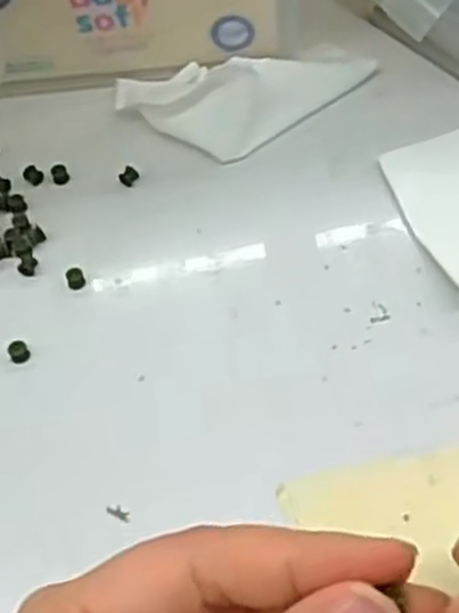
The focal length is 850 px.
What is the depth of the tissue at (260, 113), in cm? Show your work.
Opposite edges: (116, 80), (364, 80)
True size ≈ 11.6 cm
Apparent size = 364 - 116 = 248 px
Distance from the camera = focal length × true size / apparent size = 850 × 11.6 / 248 = 39.8 cm
